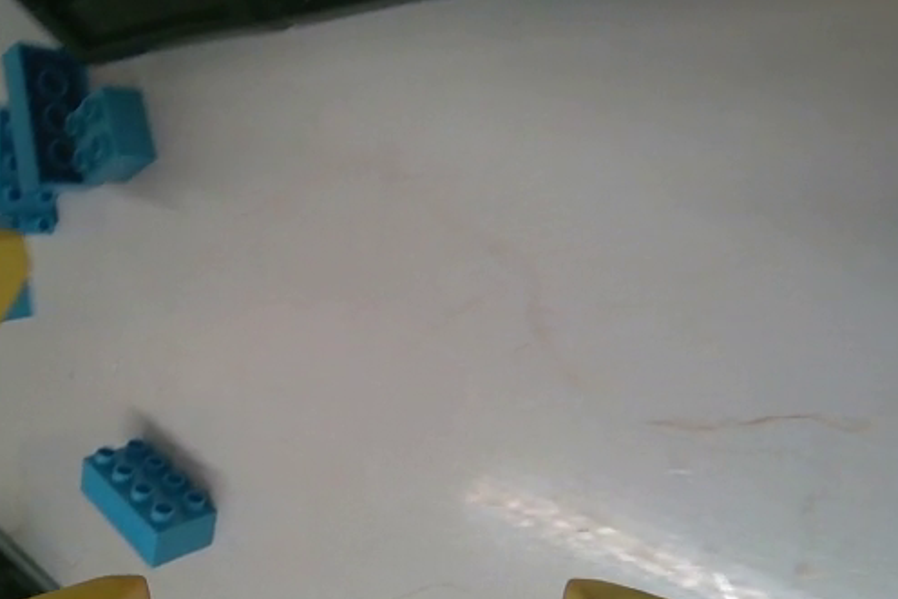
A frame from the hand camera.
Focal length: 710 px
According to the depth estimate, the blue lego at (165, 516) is 29.8 cm from the camera.
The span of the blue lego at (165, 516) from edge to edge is 3.6 cm.
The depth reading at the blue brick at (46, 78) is 32.7 cm.
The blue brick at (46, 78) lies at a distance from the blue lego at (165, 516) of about 20.8 cm.
